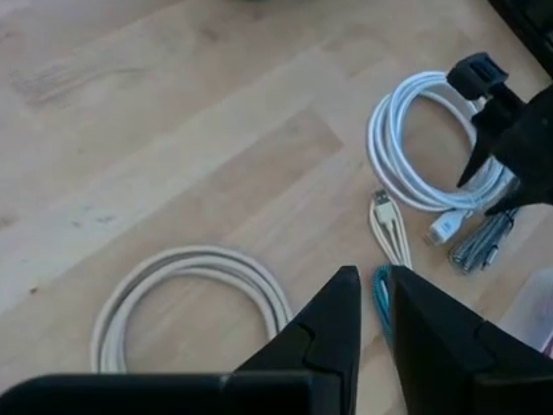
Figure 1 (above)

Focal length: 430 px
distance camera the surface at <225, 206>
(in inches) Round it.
approx. 14 inches

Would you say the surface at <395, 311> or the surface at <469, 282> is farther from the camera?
the surface at <469, 282>

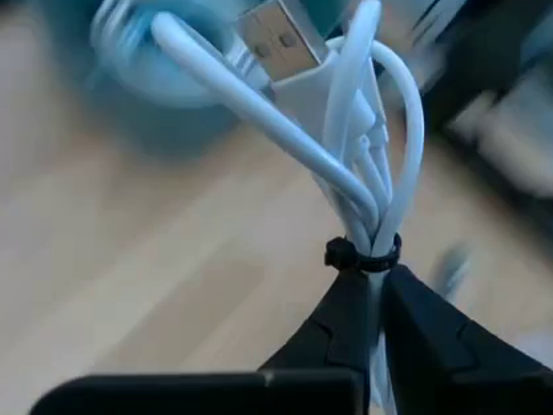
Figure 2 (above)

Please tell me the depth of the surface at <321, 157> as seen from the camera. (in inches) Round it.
approx. 3 inches

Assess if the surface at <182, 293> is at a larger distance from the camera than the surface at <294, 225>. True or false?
false

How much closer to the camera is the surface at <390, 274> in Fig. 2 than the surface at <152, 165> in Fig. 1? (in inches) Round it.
10 inches

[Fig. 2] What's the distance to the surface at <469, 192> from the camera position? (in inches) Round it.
approx. 21 inches

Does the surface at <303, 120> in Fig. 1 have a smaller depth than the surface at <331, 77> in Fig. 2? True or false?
false

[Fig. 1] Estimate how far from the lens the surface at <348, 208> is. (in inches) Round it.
approx. 15 inches

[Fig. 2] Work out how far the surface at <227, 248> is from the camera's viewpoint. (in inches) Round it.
approx. 16 inches

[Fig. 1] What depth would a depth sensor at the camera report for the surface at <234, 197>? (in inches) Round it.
approx. 14 inches

